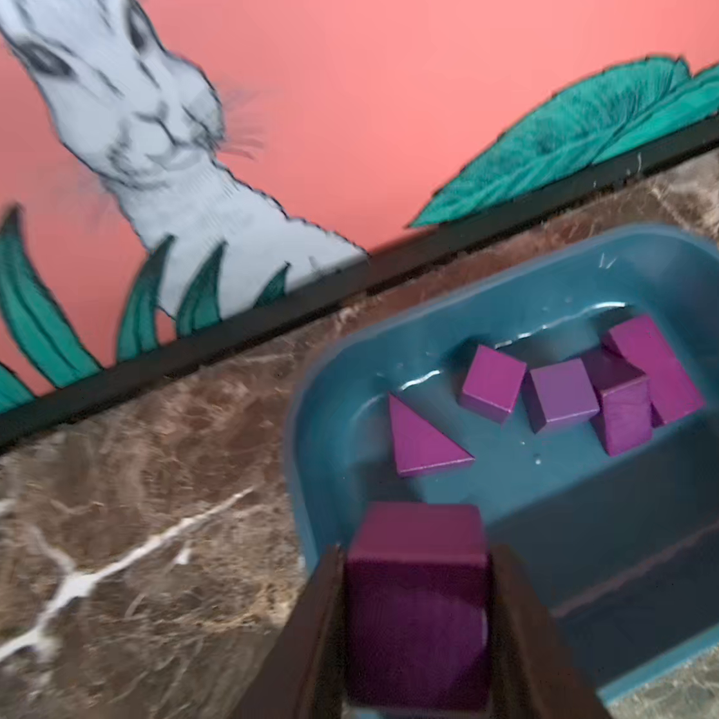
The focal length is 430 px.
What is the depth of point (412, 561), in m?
0.079
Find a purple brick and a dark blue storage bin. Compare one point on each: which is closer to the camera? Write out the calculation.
Purple brick: pixel (417, 556), depth ≈ 8.0 cm
Dark blue storage bin: pixel (671, 543), depth ≈ 22.7 cm
Depths: 8.0 < 22.7
Answer: purple brick
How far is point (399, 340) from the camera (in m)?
0.229
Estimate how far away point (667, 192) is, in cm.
32.2
